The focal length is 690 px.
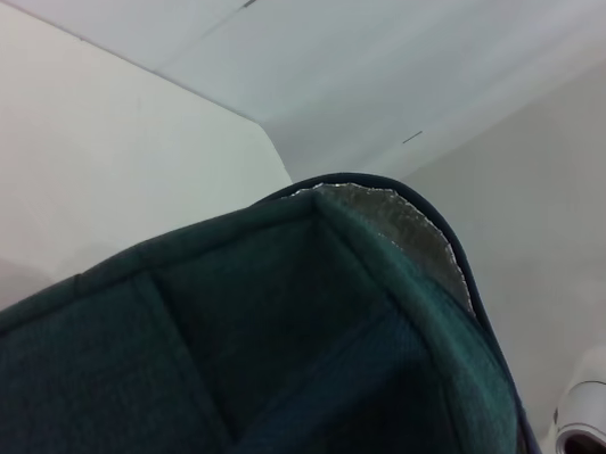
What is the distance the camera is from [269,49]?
0.691m

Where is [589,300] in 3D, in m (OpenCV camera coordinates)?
(0.602, 0.156, 1.471)

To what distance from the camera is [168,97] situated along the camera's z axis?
25.39 inches

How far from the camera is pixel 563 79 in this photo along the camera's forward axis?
138.5 cm

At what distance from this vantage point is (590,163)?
1432 mm

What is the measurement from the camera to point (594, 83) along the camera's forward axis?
55.44 inches

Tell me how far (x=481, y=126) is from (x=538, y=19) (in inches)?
19.36

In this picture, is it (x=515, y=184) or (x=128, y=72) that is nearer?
(x=128, y=72)

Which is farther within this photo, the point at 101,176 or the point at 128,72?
the point at 128,72

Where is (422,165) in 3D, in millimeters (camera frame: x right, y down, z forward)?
(263, -136, 1531)

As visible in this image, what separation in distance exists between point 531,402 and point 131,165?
1277 mm

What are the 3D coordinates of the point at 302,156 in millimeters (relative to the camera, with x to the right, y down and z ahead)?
(-1, -110, 1073)

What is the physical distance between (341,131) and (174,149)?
487mm

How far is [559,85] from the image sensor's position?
1.425m

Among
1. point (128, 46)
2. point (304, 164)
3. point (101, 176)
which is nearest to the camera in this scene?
point (101, 176)

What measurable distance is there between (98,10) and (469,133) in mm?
1077

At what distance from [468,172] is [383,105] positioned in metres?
0.550

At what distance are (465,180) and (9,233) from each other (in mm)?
1275

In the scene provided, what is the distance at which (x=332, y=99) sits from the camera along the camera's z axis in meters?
0.903

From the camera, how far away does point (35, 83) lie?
44.6 centimetres

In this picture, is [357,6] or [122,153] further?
[357,6]

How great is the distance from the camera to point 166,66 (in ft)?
2.083

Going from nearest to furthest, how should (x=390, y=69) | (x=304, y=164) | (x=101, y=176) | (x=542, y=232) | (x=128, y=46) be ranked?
(x=101, y=176) → (x=128, y=46) → (x=390, y=69) → (x=304, y=164) → (x=542, y=232)
